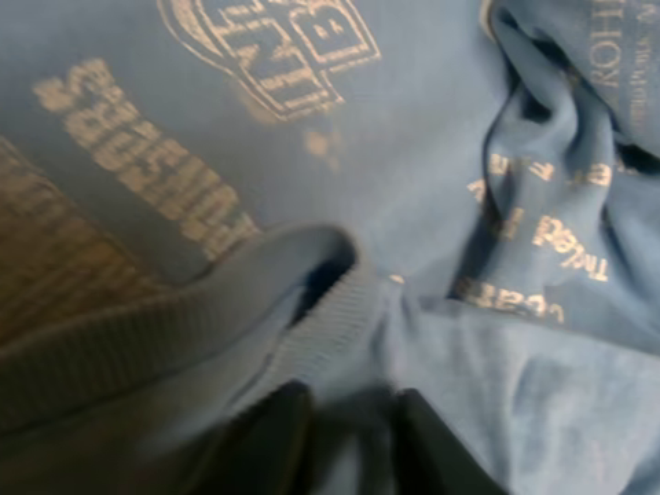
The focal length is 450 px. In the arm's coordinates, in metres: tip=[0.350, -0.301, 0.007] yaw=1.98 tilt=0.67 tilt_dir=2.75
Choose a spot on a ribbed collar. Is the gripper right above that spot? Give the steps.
Ribbed collar: at (314, 297)
Going straight down, the gripper lands at: (329, 392)
Error right in the picture ≈ -0.003 m
Error up in the picture ≈ 0.022 m
Picture right, in the arm's axes = (cos(yaw), sin(yaw)) = (cos(1.98), sin(1.98)) = (-0.398, 0.917)
Picture up, in the arm's axes = (-sin(yaw), cos(yaw)) = (-0.917, -0.398)
Move = error right × picture right + error up × picture up = -0.003 × (-0.398, 0.917) + 0.022 × (-0.917, -0.398) = (-0.019, -0.012) m
Goal = tip + move = (0.350, -0.301) + (-0.019, -0.012) = (0.331, -0.313) m
Distance to move = √((-0.019)² + (-0.012)²) = 0.022 m
Lined up (within 0.02 m)? 0.022 ≥ 0.02, so no
